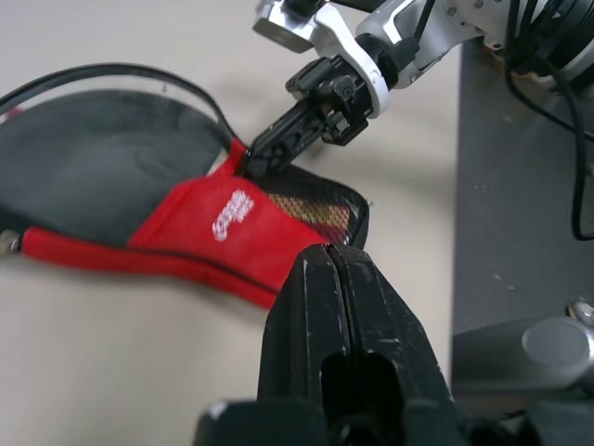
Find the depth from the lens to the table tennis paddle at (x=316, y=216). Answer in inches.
10.3 in.

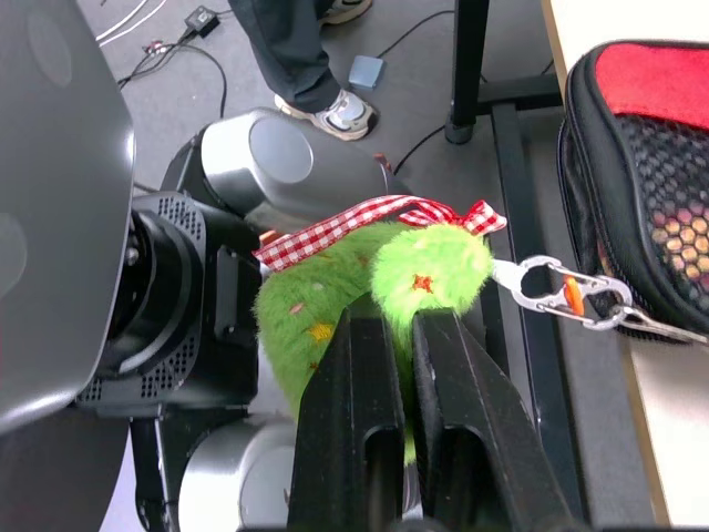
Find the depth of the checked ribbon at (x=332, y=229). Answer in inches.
5.3 in.

